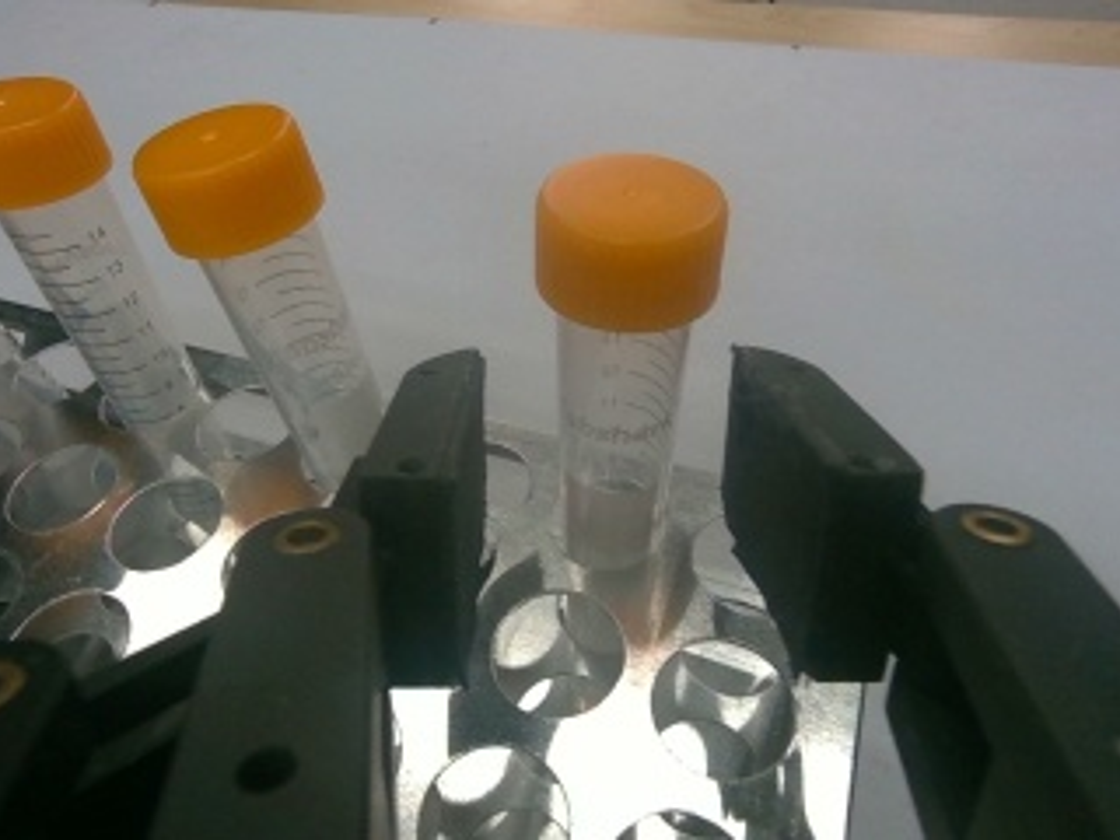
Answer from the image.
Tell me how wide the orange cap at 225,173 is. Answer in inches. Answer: 0.8 in
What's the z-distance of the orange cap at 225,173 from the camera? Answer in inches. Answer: 3.5 in
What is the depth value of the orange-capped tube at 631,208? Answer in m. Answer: 0.082 m
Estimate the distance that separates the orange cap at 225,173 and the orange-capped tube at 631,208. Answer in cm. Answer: 4.7 cm
